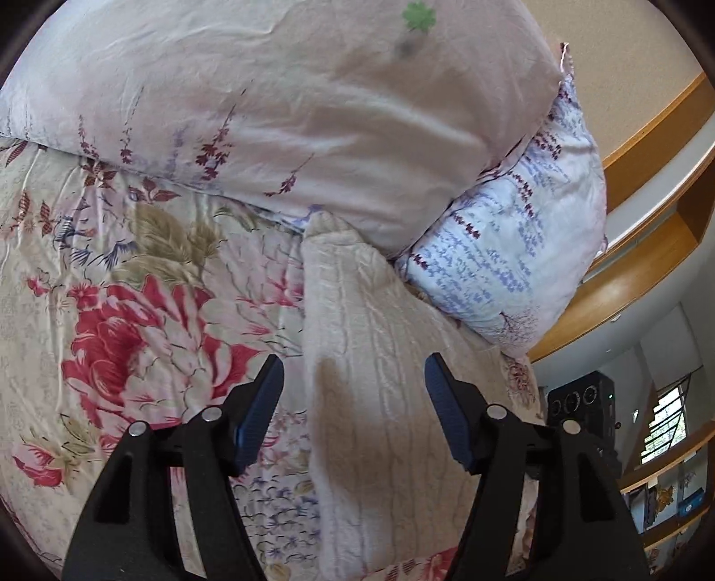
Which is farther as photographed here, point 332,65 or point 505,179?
point 505,179

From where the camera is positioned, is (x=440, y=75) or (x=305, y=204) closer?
(x=440, y=75)

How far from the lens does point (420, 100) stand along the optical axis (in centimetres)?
14.7

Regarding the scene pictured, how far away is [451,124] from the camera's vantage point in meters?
0.17

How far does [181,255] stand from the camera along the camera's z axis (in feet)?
0.49

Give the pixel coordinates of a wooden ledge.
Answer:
(648, 250)

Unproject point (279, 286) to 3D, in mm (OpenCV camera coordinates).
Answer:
(-56, -4, 197)

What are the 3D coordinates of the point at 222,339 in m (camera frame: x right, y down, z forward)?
(-0.078, 0.028, 0.146)

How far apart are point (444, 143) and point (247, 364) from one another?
0.21m

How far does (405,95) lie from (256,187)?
117 mm

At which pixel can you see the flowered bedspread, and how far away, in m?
(134, 335), 0.109 m

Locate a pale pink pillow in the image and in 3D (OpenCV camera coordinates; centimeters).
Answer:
[291, 112], at (-3.6, -10.0, 12.7)

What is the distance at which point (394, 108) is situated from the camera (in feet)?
0.47

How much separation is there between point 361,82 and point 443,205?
0.17 metres

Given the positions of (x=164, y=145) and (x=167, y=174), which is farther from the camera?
(x=167, y=174)

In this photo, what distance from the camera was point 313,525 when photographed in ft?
0.36

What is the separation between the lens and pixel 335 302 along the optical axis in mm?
166

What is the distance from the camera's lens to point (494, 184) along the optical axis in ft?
0.87

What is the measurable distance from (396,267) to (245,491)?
0.852ft

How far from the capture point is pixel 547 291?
1.137 ft

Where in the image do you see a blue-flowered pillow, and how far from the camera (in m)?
(505, 250), 0.290 m
